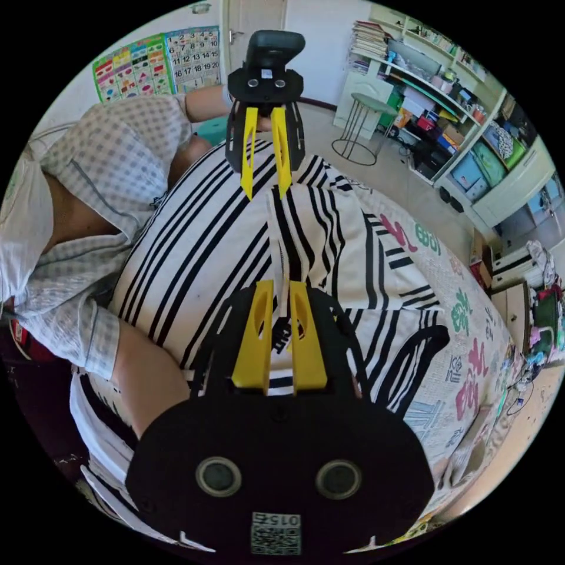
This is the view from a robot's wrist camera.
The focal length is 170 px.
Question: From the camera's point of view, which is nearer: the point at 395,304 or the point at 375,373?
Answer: The point at 375,373.

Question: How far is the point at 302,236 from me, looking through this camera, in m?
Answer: ~0.246 m.

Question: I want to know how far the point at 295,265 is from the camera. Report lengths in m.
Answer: ~0.233 m.

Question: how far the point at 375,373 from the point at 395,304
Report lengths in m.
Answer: ~0.114 m.

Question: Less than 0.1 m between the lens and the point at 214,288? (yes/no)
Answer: No.

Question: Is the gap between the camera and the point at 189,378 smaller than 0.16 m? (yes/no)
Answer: No.

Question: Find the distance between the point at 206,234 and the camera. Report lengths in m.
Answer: ~0.239 m.

